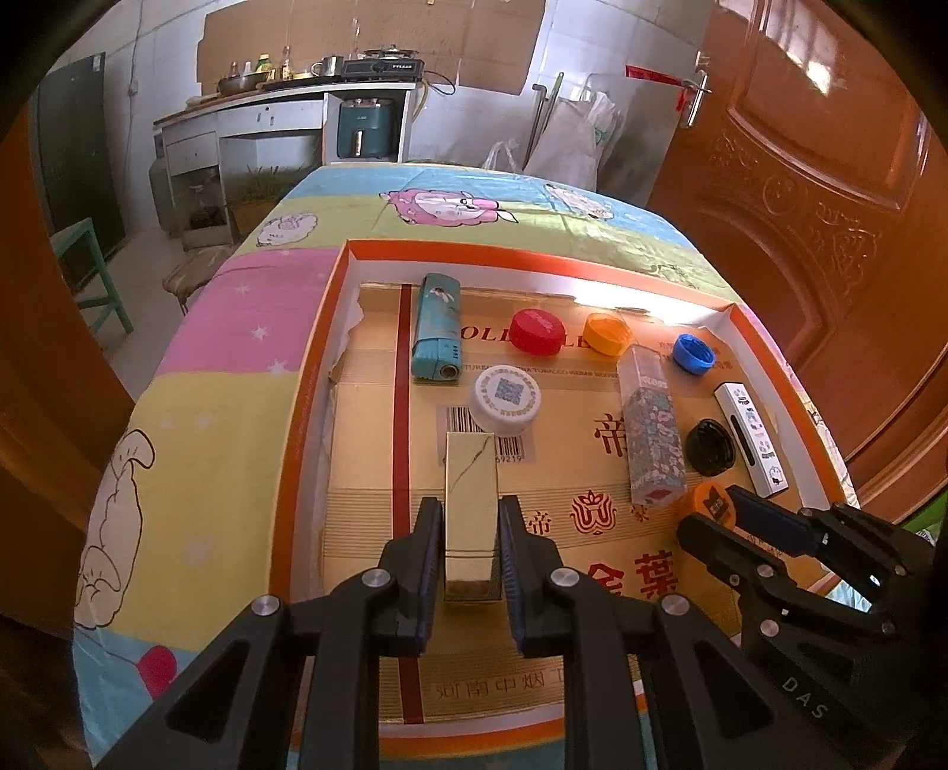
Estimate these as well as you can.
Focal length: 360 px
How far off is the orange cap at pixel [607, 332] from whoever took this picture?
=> About 199 mm
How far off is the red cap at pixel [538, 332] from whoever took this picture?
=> About 185 mm
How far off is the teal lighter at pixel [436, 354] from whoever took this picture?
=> About 159 mm
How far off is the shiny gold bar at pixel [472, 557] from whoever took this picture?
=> About 109 mm
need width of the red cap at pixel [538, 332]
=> About 30 mm
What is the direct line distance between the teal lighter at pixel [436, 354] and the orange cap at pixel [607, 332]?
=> About 106 mm
